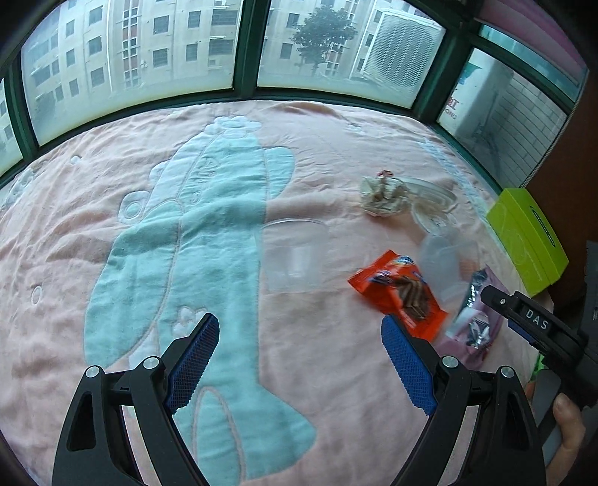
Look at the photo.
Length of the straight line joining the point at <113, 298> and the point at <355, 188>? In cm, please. The distance is about 31.9 cm.
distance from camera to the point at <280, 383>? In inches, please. Somewhere near 6.2 in.
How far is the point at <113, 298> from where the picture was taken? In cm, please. It's roughly 16.1 cm from the lens.
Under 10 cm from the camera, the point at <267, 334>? nope
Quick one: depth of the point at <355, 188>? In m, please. Maybe 0.304 m.
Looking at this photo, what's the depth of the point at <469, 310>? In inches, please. I'd estimate 6.9 in.
